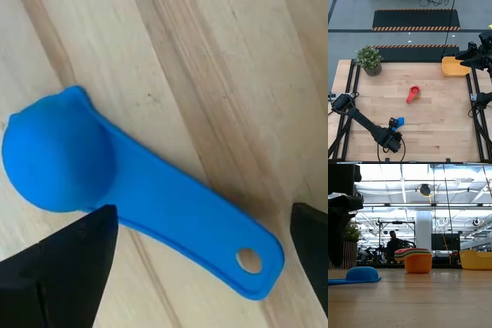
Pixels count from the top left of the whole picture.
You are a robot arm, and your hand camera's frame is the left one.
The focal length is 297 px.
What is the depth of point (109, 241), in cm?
9.3
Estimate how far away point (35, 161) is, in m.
0.103
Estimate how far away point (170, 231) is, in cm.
11.5
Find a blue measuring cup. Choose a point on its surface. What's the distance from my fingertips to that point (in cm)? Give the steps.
Where the fingertips would meet: pixel (210, 218), depth ≈ 11.0 cm
Blue measuring cup: pixel (135, 197), depth ≈ 11.4 cm
Forward = object depth − fingertip depth = 11.4 − 11.0 = 0.4 cm
Right of the fingertips ≈ -2.9 cm
Down from the fingertips ≈ -0.7 cm
Total distance = √(forward² + right² + down²) = √(0.4² + (-2.9)² + (-0.7)²) = 3.0 cm
